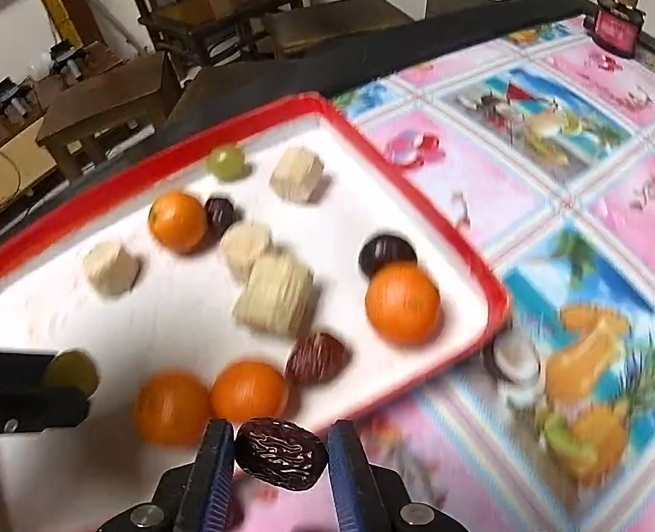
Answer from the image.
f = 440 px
* **which nearer the wrinkled date at (281, 458) or the patterned cloth at (622, 369):** wrinkled date
* **the wrinkled date at (281, 458) to the patterned cloth at (622, 369) straight line (inches):** 8
* **the spot at (470, 141) depth estimate (inches):** 12
* **distant one of the spot at (425, 107), the spot at (455, 438):** spot at (425, 107)
* **the spot at (96, 175) z-depth (inches):** 13
* **dist the spot at (234, 115) to the spot at (214, 38) (inches):** 47
* **Distance (the spot at (96, 175), the spot at (51, 66)) (inches):** 64
